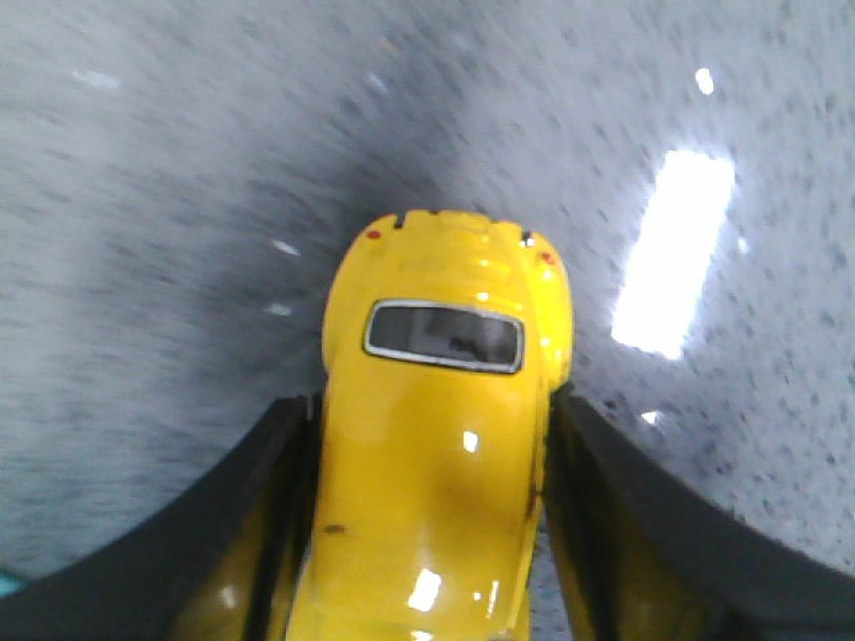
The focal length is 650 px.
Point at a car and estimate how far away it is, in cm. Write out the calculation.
Position in the image: (414, 508)
Endpoints: (323, 419), (544, 445)
Apparent size = sqrt((544 - 323)^2 + (445 - 419)^2) = 223 px
Physical size: about 3.8 cm
Depth = focal length * physical size / apparent size = 650 * 3.8 / 223 = 11.1 cm
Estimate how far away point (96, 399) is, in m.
0.179
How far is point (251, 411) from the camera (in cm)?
17.1
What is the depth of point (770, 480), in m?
0.154
